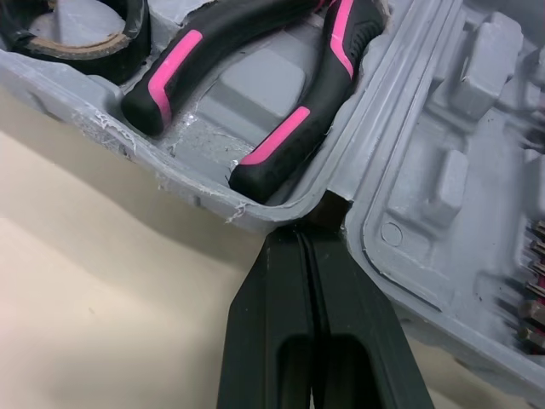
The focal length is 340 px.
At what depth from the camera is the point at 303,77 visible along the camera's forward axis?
11.3cm

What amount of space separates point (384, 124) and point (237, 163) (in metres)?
0.046

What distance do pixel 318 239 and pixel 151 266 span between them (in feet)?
0.159

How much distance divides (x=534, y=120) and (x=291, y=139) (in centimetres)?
11.6

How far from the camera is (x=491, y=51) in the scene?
128 mm

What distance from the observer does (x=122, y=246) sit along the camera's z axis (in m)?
0.094

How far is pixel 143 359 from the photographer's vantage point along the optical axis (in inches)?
3.30

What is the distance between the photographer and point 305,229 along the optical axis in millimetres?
81

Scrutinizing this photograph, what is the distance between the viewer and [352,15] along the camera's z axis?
10.9cm

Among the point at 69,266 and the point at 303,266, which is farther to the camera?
the point at 69,266

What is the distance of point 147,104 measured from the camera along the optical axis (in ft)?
0.289

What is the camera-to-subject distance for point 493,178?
119mm

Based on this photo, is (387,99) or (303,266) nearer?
(303,266)

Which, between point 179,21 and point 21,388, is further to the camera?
point 179,21

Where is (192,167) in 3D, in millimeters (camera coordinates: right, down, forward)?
(-22, -11, 92)

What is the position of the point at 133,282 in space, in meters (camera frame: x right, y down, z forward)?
(-0.038, 0.021, 0.091)

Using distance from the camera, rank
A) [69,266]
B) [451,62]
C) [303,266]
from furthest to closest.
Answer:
[451,62] > [69,266] > [303,266]

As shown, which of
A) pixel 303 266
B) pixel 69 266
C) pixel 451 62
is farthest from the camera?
pixel 451 62

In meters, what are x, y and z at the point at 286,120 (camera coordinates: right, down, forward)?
(0.004, -0.024, 0.095)

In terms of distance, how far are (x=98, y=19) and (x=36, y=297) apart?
7.8 centimetres

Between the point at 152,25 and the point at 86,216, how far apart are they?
60 millimetres

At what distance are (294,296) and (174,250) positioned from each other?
0.046m

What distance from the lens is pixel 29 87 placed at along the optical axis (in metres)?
0.081
